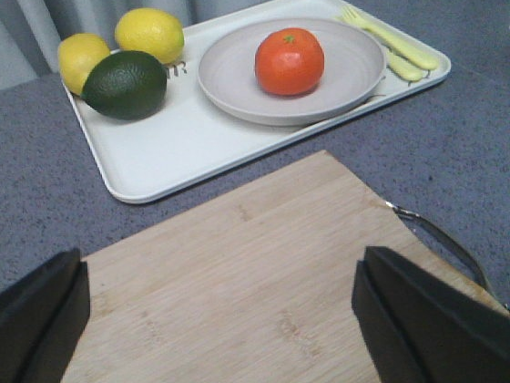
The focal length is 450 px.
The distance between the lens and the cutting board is 11.4 inches.
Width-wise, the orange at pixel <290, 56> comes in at 2.6 inches.
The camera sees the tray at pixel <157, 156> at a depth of 16.7 inches.
